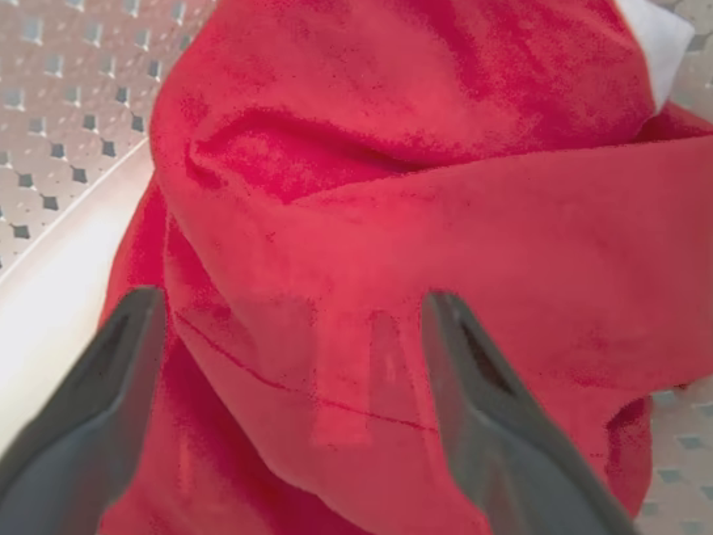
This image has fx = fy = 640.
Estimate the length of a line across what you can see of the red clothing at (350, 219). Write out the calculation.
Physical size ≈ 16.4 cm
Edges: (154, 107), (650, 391)
Size in the image = sqrt((650 - 154)^2 + (391 - 107)^2) = 572 px
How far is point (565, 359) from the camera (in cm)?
17.6
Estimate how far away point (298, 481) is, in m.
0.17
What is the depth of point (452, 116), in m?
0.16
